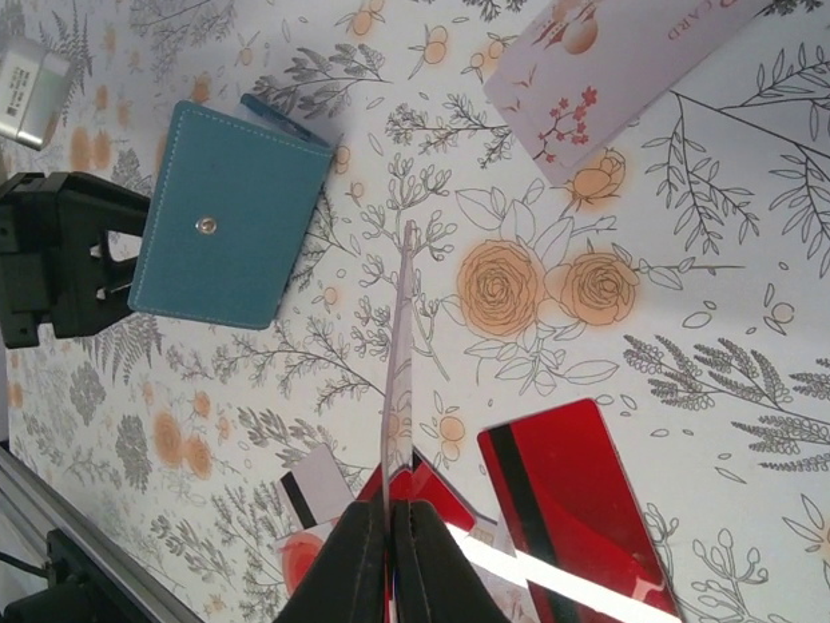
The span of the teal card holder along its longest direction is 121 millimetres.
Between the teal card holder and the floral table cover, the one lying at greater depth is the teal card holder.
The real-world width of the teal card holder is close to 72 millimetres.
